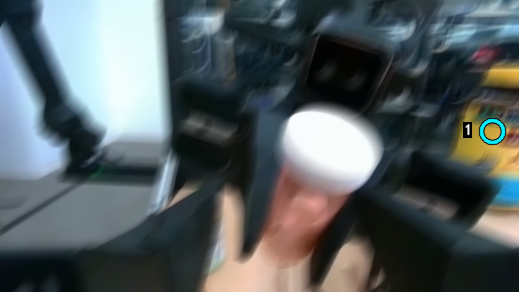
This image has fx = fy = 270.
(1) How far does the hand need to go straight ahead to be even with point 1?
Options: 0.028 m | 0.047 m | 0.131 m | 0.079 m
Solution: 0.131 m
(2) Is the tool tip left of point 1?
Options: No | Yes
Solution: Yes
